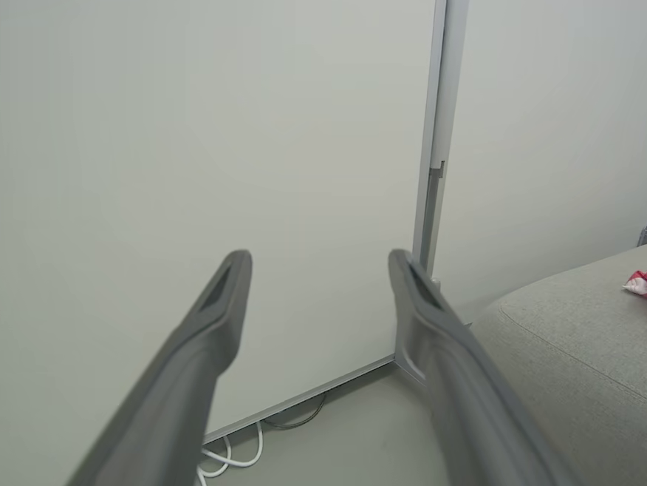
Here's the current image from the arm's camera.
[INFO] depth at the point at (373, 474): 637 millimetres.
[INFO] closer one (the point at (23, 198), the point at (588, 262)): The point at (23, 198).
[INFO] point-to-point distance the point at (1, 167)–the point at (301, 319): 462 millimetres.
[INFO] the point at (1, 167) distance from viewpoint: 379 millimetres.
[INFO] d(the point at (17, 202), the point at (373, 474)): 668 millimetres.
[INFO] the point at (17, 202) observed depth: 396 millimetres.
